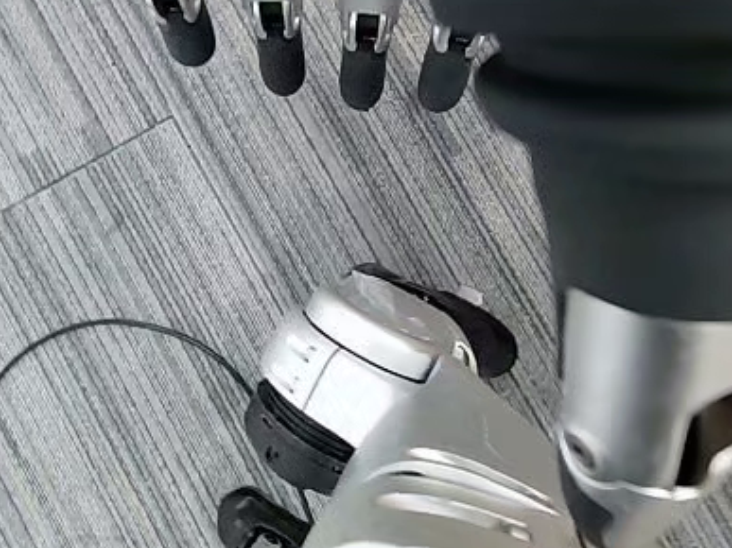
camera-to-pixel (118,537) distance: 0.607 m
more distant: pixel (485,450) or pixel (180,161): pixel (180,161)
pixel (226,112) depth from viewpoint: 0.604 m
lens-to-pixel (288,456) distance: 0.322 m
pixel (93,178) z-depth: 0.602 m
depth at pixel (655,259): 0.067 m
point-to-point distance pixel (118,537)–pixel (93,178): 0.378 m
